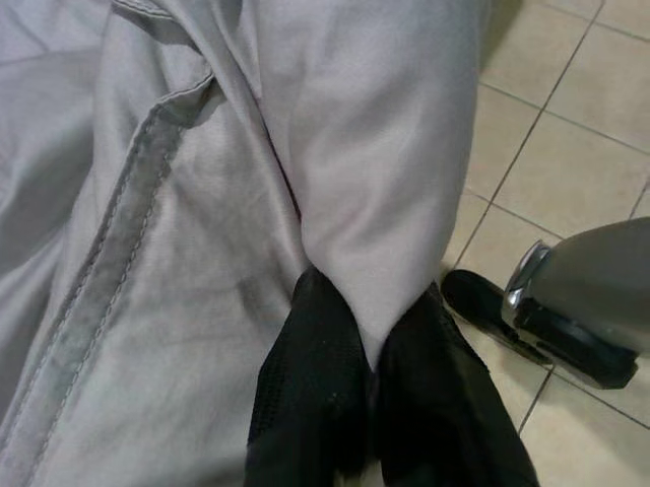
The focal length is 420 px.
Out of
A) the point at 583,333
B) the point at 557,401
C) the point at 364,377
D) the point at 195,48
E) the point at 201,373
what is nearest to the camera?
the point at 364,377

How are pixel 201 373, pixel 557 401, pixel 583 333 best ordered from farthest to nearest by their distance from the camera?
pixel 557 401
pixel 583 333
pixel 201 373

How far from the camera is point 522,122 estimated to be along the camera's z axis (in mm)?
720

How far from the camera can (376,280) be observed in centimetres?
6.4

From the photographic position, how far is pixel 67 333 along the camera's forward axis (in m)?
0.084

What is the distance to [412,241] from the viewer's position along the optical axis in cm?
6.3

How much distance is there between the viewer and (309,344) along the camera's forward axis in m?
0.060

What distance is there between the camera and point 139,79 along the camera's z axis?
104 millimetres

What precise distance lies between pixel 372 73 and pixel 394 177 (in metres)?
0.016

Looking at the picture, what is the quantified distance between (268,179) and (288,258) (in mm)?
18

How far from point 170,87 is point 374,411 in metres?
0.091

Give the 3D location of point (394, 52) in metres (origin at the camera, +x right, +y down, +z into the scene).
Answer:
(0.010, -0.028, 0.061)

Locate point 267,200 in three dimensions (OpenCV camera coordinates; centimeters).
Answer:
(-1.4, -1.0, 9.3)

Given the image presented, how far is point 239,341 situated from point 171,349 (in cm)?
1.6

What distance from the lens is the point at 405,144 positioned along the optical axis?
0.205 ft

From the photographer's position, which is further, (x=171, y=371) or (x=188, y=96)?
(x=188, y=96)

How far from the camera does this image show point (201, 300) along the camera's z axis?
3.36 inches

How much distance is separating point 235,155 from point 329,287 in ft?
0.142

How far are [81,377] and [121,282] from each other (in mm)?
20

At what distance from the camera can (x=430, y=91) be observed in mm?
62

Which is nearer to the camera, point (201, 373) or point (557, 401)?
point (201, 373)

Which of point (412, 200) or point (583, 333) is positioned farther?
point (583, 333)

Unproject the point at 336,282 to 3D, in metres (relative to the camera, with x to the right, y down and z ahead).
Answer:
(0.001, 0.006, 0.068)
